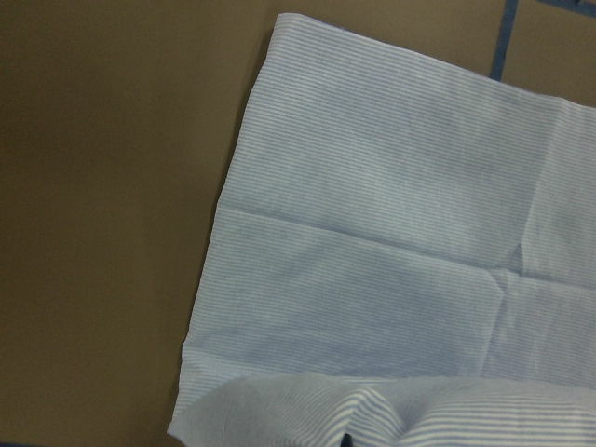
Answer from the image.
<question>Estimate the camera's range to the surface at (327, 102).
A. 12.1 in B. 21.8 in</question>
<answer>A</answer>
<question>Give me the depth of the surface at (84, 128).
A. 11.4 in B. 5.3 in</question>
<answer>A</answer>
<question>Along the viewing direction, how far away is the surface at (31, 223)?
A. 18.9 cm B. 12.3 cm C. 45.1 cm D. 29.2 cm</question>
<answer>D</answer>
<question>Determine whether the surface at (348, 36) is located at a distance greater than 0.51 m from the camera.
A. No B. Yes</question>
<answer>A</answer>
